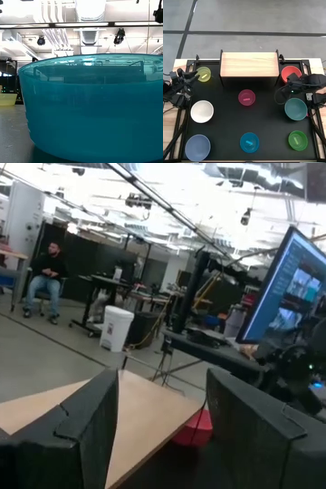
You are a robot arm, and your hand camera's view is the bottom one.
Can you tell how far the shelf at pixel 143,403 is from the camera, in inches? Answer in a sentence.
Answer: The shelf at pixel 143,403 lies at roughly 20.5 inches from the camera.
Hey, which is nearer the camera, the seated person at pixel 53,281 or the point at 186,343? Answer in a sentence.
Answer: Of the seated person at pixel 53,281 and the point at 186,343, the shallower in depth is the point at 186,343.
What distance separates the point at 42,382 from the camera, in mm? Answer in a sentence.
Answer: The camera sees the point at 42,382 at a depth of 2601 millimetres.
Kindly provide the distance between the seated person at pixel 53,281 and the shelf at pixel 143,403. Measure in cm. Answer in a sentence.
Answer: distance from the seated person at pixel 53,281 to the shelf at pixel 143,403 is roughly 433.9 centimetres
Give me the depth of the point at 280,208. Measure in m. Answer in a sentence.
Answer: Along the camera's viewing axis, the point at 280,208 is 4.351 metres out.
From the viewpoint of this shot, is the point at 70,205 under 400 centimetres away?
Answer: No.
